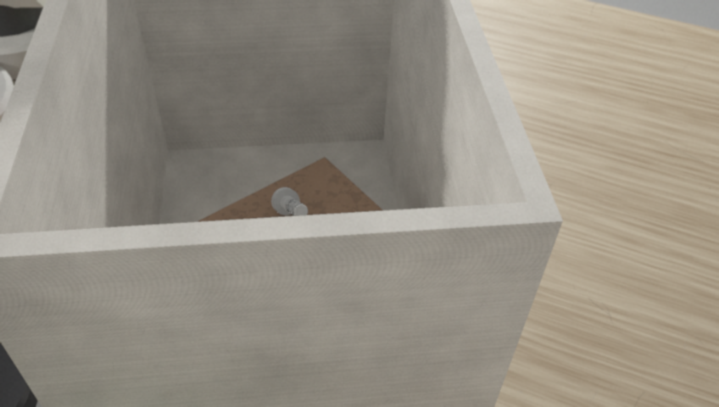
(1) How far does the camera sit from the bolt at pixel x=288, y=203? Tell me briefly.
Solution: 37.8 centimetres or so.
(2) whats closer to the camera the spot at pixel x=49, y=337 or the spot at pixel x=91, y=25
Tell me briefly.
Solution: The spot at pixel x=49, y=337 is closest.
(3) how about the spot at pixel x=81, y=158, is it farther than 50 centimetres from the camera
Solution: No.
(4) which one is more distant the spot at pixel x=355, y=117 or the spot at pixel x=10, y=363
Tell me briefly.
Solution: The spot at pixel x=355, y=117 is farther.
(5) Quick one: depth of the spot at pixel x=381, y=99? Tell me briefly.
Solution: I'd say 55.9 centimetres.
(6) So how far away from us is the spot at pixel x=10, y=29 in this picture? Tell me briefly.
Solution: Looks like 61.8 centimetres.
